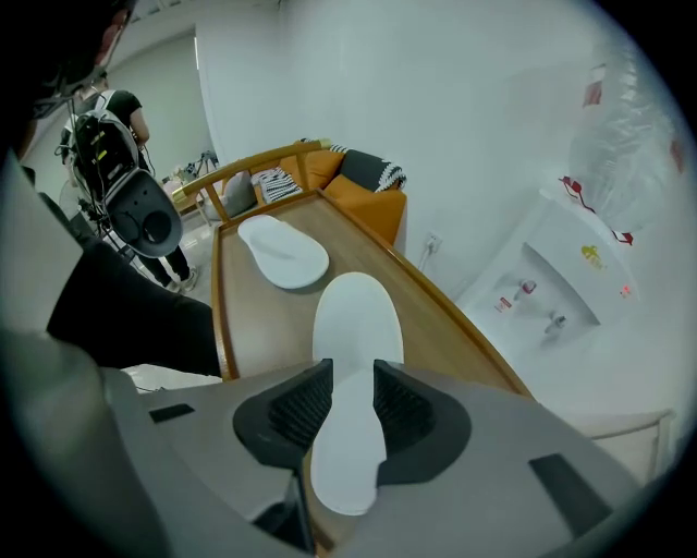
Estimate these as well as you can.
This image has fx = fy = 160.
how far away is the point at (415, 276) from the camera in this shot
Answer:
240 mm
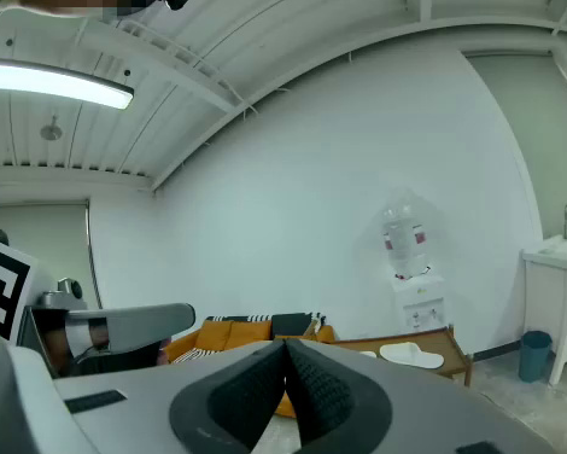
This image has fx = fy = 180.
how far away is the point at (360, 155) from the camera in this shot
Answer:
1299 mm
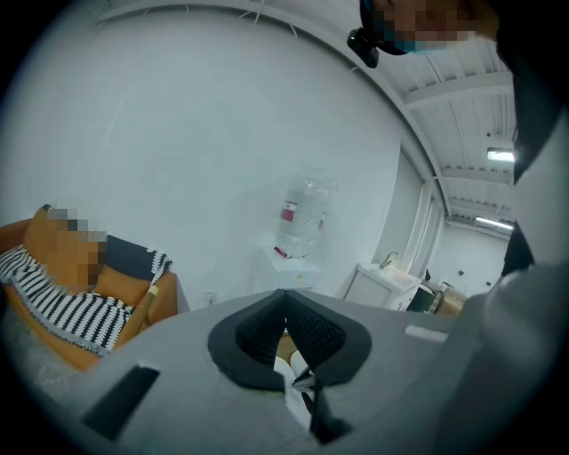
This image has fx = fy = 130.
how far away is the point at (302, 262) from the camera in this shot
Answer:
753 mm
